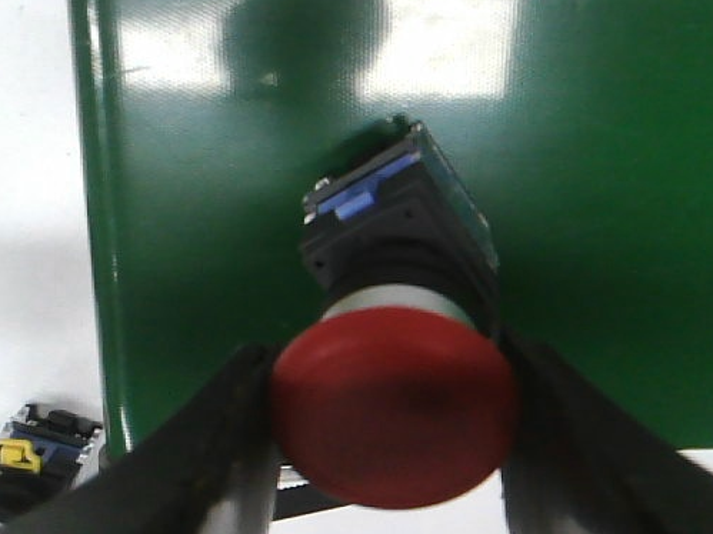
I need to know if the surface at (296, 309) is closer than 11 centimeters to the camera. No
